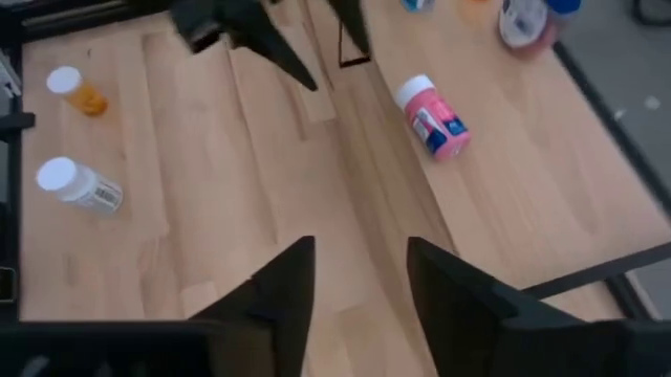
Judging by the photo, is the pink medicine bottle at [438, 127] left of the gripper fingertips or right of them?
A: right B: left
Answer:
A
If the goal is to move the gripper away from the white cap at [417, 84], is the correct sideways direction left or right?
A: left B: right
Answer:
A
